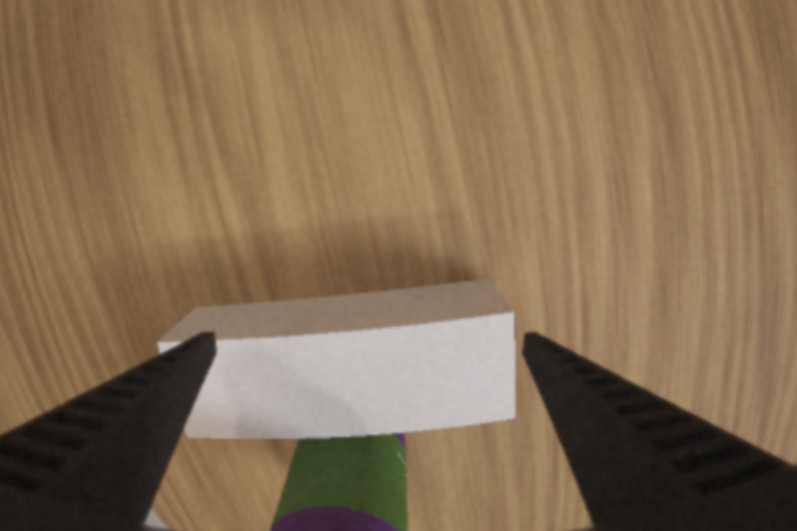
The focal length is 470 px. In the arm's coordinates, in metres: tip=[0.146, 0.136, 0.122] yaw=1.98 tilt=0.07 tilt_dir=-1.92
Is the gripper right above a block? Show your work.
Block: pixel (355, 362)
Going straight down, the gripper lands at: (379, 260)
Offset right in the image ≈ -0.007 m
Offset up in the image ≈ -0.030 m
Image right, in the arm's axes = (cos(yaw), sin(yaw)) = (cos(1.98), sin(1.98)) = (-0.398, 0.917)
Image up, in the arm's axes = (-sin(yaw), cos(yaw)) = (-0.917, -0.398)
Move = offset right × image right + offset up × image up = -0.007 × (-0.398, 0.917) + (-0.030) × (-0.917, -0.398) = (0.030, 0.006) m
Goal = tip + move = (0.146, 0.136) + (0.030, 0.006) = (0.176, 0.142) m
Length of the move = √(0.030² + 0.006²) = 0.031 m
Lined up (within 0.02 m)? 0.031 ≥ 0.02, so no
